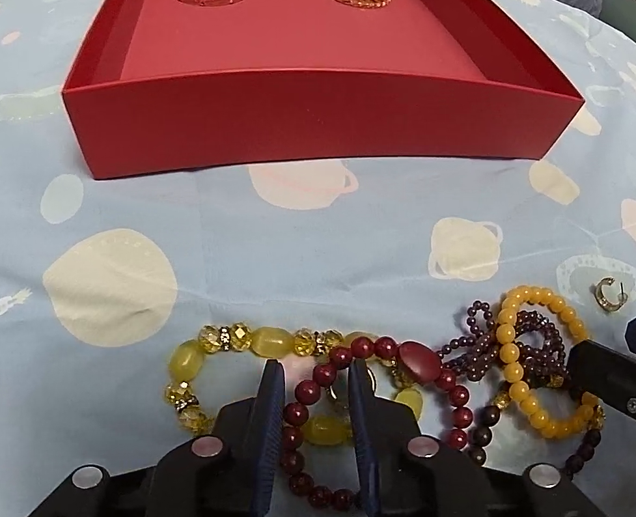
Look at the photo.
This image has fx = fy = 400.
Depth estimate for the earring at (607, 293), please. Give it in centimetres. about 16.8 centimeters
From where the camera is, is the point at (476, 473) the more distant one compared to the box at (314, 131)? Reply YES or NO. NO
From the earring at (607, 293), how far is the box at (314, 131)? Give it in centimetres. about 16.7 centimeters
Report the depth difference of the point at (618, 234) with respect to the point at (138, 232). Give it in centimetres. about 4.4 centimeters
How far does the point at (115, 486) lie from the point of view of this shot? Give it in centimetres. about 6.6 centimeters
Estimate the camera's range to the point at (245, 137). Give it in centimetres. about 15.5 centimeters
